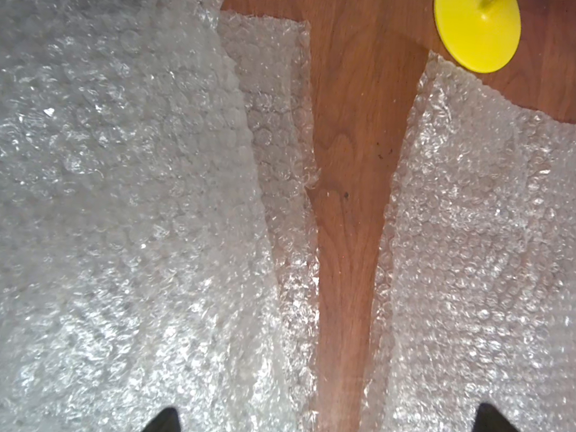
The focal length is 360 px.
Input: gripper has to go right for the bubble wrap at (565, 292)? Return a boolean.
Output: true
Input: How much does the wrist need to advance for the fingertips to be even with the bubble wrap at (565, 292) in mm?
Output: about 154 mm
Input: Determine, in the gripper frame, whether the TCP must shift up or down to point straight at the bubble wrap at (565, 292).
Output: down
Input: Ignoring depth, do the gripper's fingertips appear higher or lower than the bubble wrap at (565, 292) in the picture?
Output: lower
